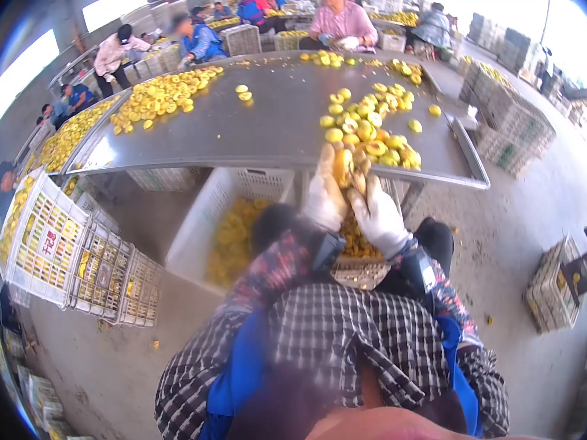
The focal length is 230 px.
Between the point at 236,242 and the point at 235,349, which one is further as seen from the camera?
the point at 236,242

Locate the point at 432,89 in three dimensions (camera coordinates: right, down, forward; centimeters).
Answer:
(77.5, -75.7, 94.7)

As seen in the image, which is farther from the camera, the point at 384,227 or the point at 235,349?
the point at 384,227

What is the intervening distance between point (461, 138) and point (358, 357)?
952mm

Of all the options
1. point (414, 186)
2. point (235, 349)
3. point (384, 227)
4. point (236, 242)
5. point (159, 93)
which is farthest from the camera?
point (159, 93)

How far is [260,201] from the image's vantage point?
43.45 inches

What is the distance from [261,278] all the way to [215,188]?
70.6cm

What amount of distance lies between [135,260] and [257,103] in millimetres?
909

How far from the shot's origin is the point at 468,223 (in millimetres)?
942

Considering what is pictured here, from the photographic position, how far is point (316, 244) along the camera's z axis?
36.2 centimetres

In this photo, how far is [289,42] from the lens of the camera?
223.3 cm

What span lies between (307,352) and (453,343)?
19.1 centimetres

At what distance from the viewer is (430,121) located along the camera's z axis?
0.787m

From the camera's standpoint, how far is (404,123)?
805 mm

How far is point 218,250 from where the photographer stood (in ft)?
3.227

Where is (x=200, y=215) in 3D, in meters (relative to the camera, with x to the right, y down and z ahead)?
(-0.398, -0.022, 0.908)

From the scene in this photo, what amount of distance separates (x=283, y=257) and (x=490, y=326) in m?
1.074

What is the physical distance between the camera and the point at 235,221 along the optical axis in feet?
3.368

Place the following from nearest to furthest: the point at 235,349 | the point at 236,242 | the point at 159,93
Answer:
the point at 235,349 < the point at 236,242 < the point at 159,93

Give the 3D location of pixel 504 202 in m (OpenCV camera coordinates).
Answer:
(1.330, -0.124, 0.956)

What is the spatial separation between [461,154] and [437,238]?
52.3cm

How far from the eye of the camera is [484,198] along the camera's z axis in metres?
1.006
